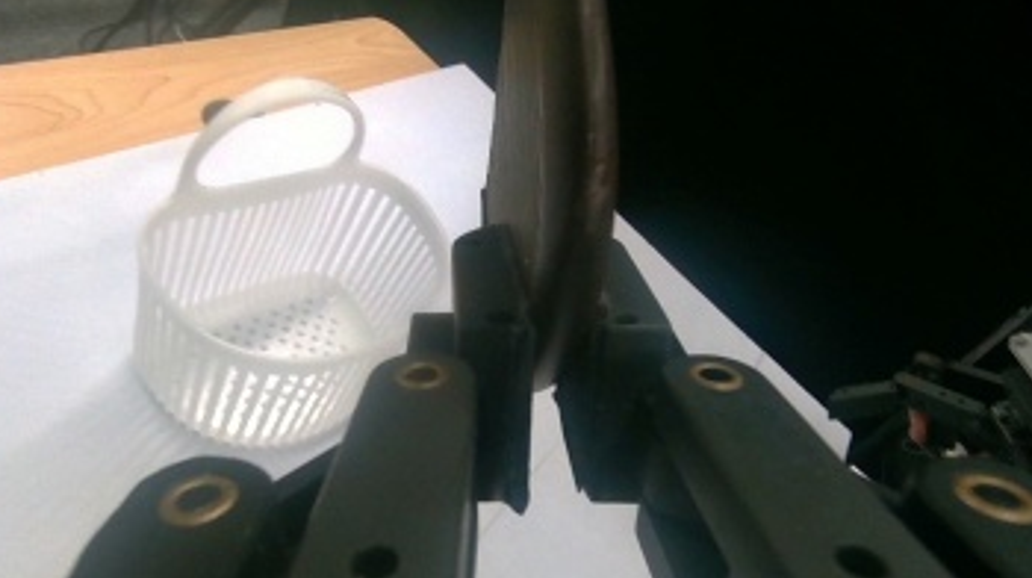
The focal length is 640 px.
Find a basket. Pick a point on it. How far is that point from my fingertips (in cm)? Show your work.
Where the fingertips would meet: at (517, 314), depth ≈ 10.8 cm
Basket: at (284, 305), depth ≈ 35.7 cm
Forward = object depth − fingertip depth = 35.7 − 10.8 = 24.9 cm
Right of the fingertips ≈ -11.9 cm
Down from the fingertips ≈ -1.6 cm
Total distance = √(forward² + right² + down²) = √(24.9² + (-11.9)² + (-1.6)²) = 27.6 cm
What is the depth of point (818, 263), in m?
1.04
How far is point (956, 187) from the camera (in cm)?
90.2
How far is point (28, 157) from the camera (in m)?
0.35
